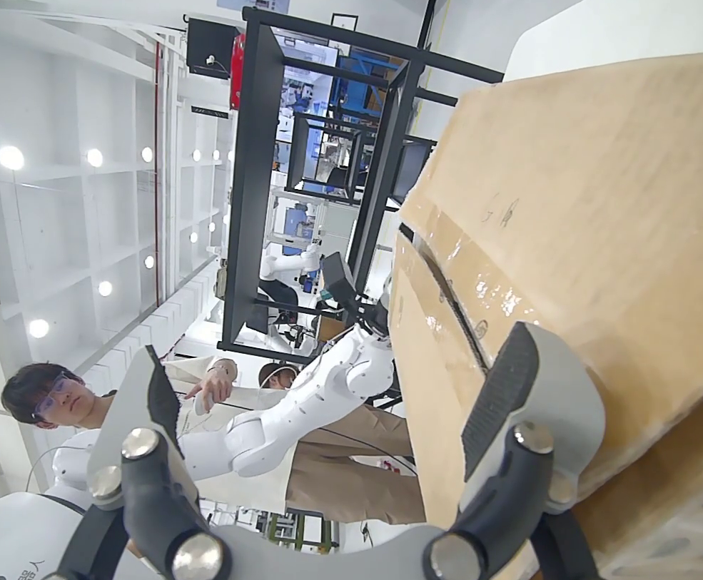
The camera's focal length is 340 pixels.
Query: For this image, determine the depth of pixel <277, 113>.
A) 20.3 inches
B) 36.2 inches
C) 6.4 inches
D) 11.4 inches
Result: B
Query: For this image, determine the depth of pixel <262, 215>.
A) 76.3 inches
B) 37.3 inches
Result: B
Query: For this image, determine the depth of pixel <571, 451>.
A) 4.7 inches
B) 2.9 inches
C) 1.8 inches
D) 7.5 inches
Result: B
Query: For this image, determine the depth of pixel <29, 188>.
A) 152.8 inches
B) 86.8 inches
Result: A
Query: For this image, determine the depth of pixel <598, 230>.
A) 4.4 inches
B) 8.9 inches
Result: A
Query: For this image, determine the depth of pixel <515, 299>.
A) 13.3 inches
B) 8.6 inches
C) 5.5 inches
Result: C
